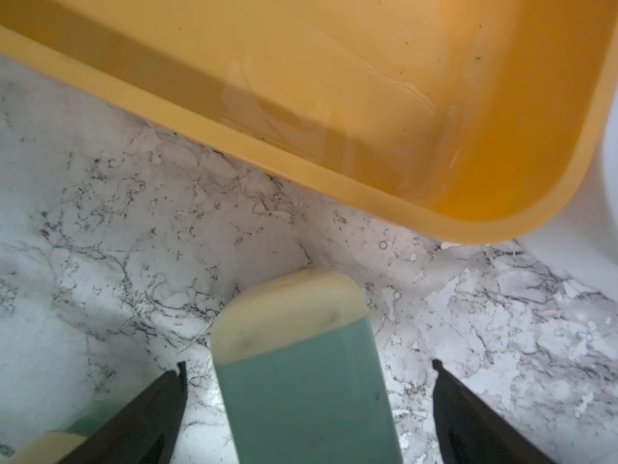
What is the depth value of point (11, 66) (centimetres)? ~14.7 centimetres.
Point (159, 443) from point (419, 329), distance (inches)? ~5.6 inches.
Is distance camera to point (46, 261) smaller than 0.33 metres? Yes.
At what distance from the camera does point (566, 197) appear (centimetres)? ~9.9 centimetres.
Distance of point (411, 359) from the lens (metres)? ~0.161 metres.
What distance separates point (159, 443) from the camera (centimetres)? ~8.0 centimetres.
